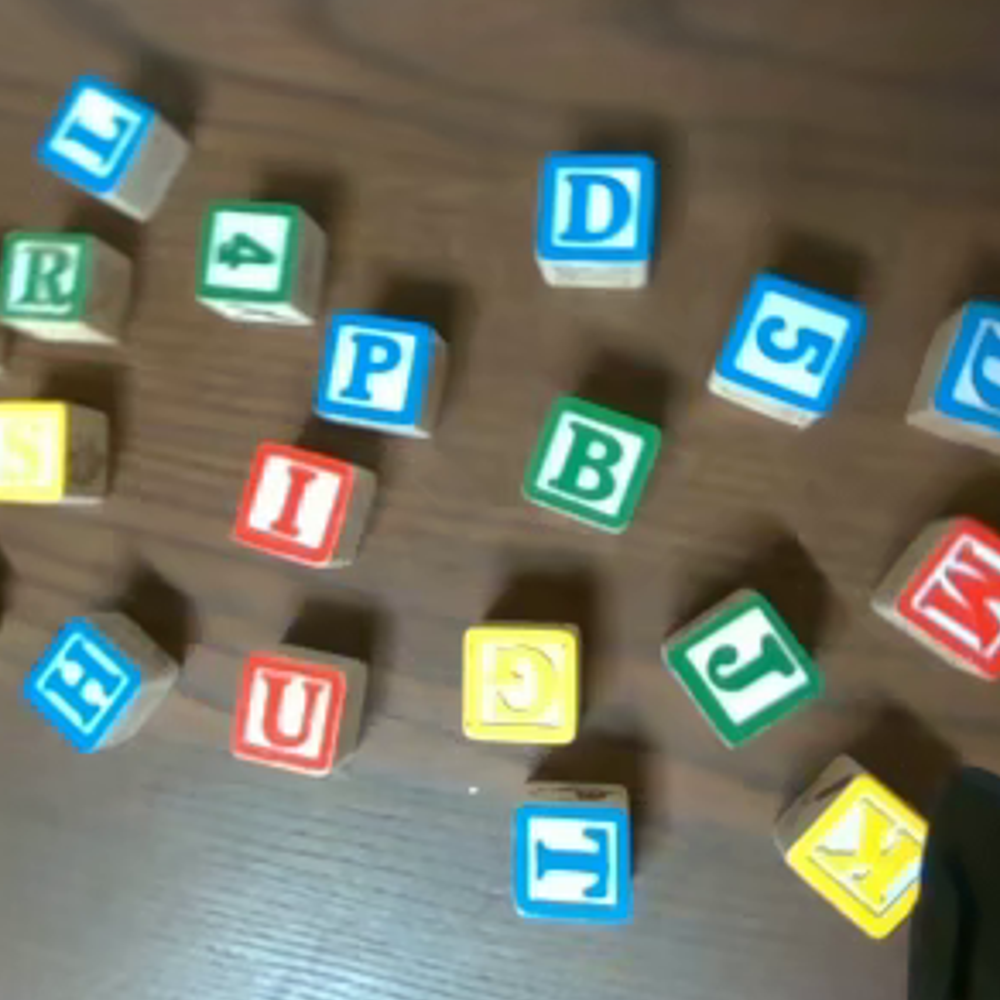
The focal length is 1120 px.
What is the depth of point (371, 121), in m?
0.35
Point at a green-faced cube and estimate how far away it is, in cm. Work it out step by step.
Location: (738, 659)
Endpoints: (702, 613), (780, 717)
Apparent size = √((780 - 702)² + (717 - 613)²) = 130 px
Actual size ≈ 3.3 cm
Distance from the camera = focal length × actual size / apparent size = 1120 × 3.3 / 130 = 28.4 cm
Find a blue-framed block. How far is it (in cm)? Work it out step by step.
Location: (607, 823)
Endpoints: (515, 863), (628, 863)
Apparent size = 628 - 515 = 113 px
Actual size ≈ 3.0 cm
Distance from the camera = focal length × actual size / apparent size = 1120 × 3.0 / 113 = 29.7 cm
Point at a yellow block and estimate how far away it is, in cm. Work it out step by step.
Location: (522, 659)
Endpoints: (520, 625), (520, 741)
Apparent size = 741 - 625 = 116 px
Actual size ≈ 3.2 cm
Distance from the camera = focal length × actual size / apparent size = 1120 × 3.2 / 116 = 30.9 cm
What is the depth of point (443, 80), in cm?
34.9
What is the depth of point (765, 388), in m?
0.29
